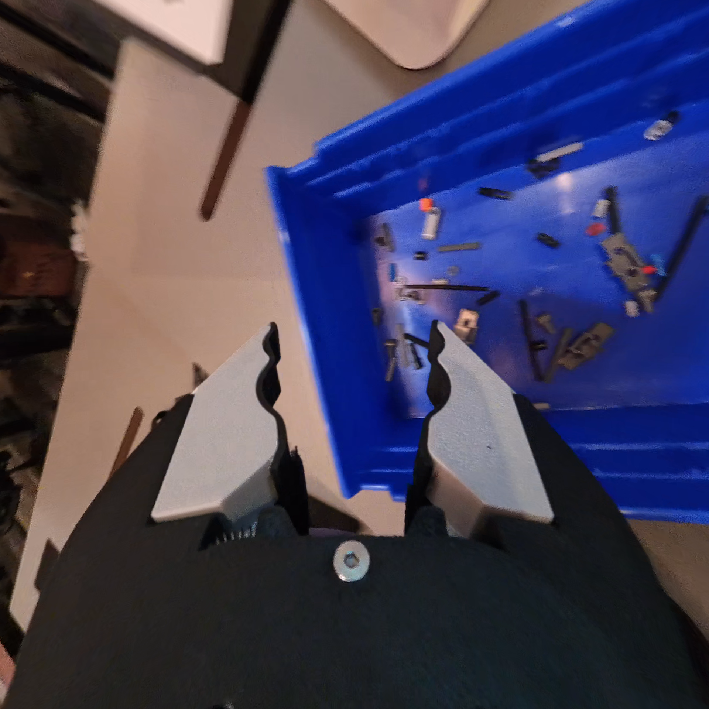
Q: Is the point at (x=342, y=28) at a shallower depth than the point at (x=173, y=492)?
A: nope
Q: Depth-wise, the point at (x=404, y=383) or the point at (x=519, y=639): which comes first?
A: the point at (x=519, y=639)
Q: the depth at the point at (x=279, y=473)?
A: about 7.1 cm
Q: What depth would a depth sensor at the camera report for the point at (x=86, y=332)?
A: about 45.8 cm
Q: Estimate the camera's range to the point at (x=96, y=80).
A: about 133.5 cm
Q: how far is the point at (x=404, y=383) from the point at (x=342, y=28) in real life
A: about 29.1 cm
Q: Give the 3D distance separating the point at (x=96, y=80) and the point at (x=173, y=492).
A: about 211.1 cm
